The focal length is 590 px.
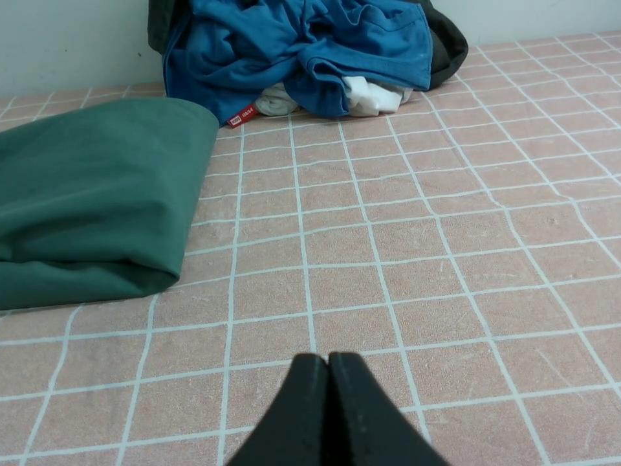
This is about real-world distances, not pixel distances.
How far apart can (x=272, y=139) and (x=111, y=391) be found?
0.32 meters

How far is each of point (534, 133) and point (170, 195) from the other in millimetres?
330

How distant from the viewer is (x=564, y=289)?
354 millimetres

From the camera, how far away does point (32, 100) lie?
0.72m

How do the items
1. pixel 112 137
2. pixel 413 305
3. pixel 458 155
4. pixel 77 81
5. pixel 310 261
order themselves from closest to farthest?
pixel 413 305 < pixel 310 261 < pixel 112 137 < pixel 458 155 < pixel 77 81

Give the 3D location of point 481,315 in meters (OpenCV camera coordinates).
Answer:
(0.099, 0.048, 0.341)

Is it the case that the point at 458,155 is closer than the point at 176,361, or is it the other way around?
the point at 176,361

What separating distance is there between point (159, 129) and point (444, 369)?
30.2cm

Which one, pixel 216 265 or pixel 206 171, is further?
pixel 206 171

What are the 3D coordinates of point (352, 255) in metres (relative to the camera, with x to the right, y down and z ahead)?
(0.029, 0.015, 0.402)

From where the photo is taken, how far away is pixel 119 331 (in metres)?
0.36

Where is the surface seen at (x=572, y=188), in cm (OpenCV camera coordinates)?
(19.9, -3.4, 45.0)

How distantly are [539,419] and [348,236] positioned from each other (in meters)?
0.18

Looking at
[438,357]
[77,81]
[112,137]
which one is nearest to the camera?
[438,357]

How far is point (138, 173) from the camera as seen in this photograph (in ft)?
1.38

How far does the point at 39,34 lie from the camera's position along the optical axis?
0.70 meters

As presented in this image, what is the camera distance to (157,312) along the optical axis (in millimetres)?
367

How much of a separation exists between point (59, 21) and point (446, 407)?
64.0 centimetres

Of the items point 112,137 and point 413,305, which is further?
point 112,137

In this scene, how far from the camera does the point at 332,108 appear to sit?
1.894ft

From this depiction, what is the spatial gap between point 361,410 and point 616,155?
1.563 ft

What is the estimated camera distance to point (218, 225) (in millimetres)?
448

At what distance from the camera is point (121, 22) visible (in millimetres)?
700
